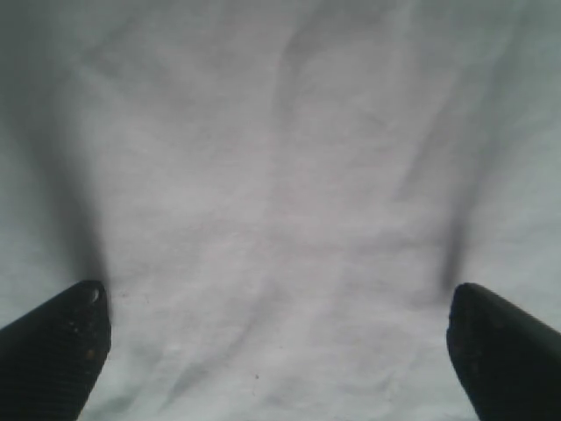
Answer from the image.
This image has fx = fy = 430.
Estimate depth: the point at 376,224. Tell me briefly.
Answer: It's about 12.6 cm away.
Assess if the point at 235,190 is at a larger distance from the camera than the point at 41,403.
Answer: Yes
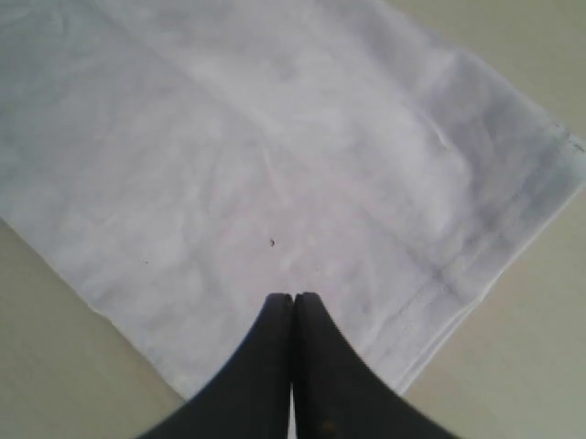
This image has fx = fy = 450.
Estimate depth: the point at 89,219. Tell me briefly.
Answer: It's about 22.7 cm away.
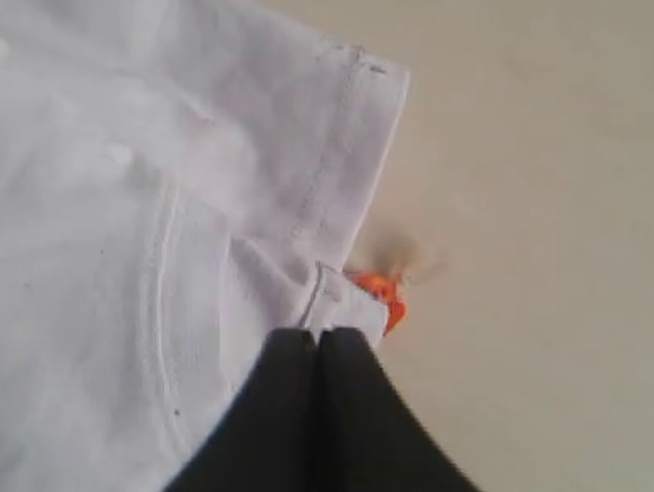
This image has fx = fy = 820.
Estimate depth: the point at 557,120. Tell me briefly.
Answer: It's about 30.9 cm away.
